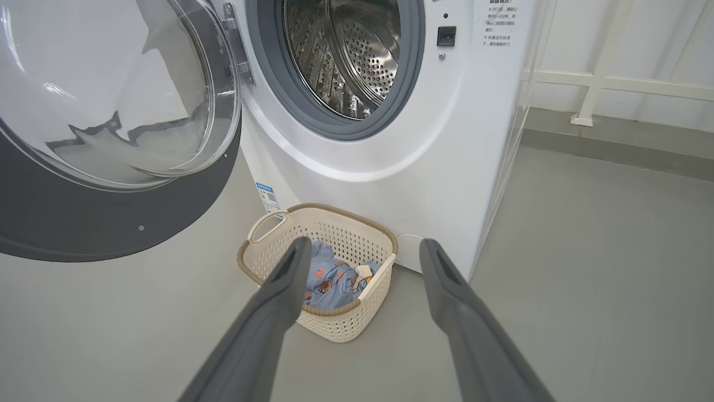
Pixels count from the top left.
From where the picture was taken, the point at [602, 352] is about 16.2 inches away.
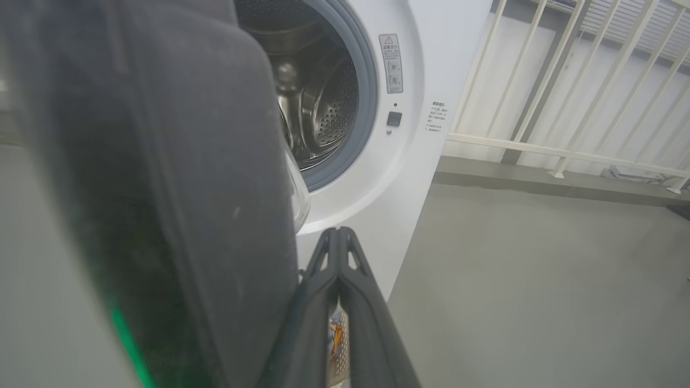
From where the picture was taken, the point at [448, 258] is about 32.1 inches away.
